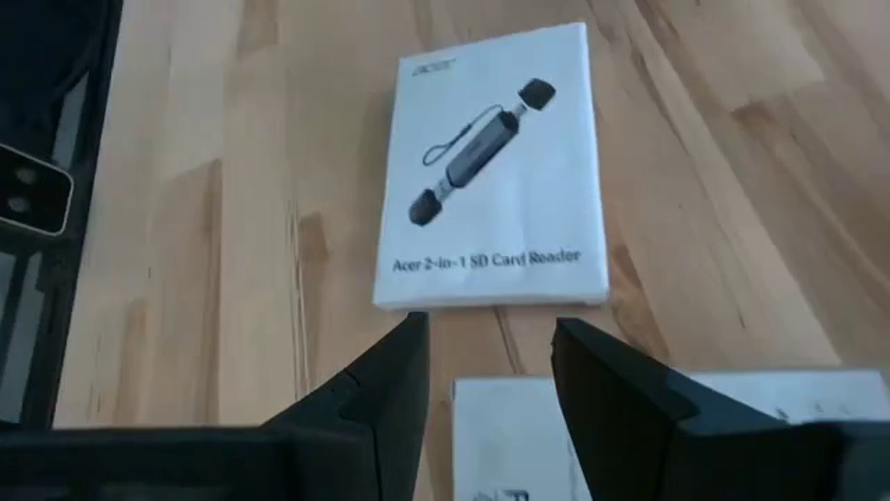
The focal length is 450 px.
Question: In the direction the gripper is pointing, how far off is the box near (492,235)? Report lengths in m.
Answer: About 0.057 m.

